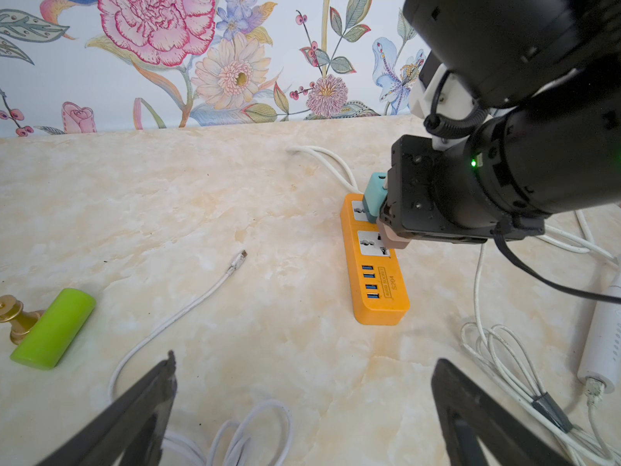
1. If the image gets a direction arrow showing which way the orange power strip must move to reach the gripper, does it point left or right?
left
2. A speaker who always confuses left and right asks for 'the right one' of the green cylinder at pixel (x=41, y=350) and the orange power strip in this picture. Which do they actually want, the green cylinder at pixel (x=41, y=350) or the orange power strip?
the green cylinder
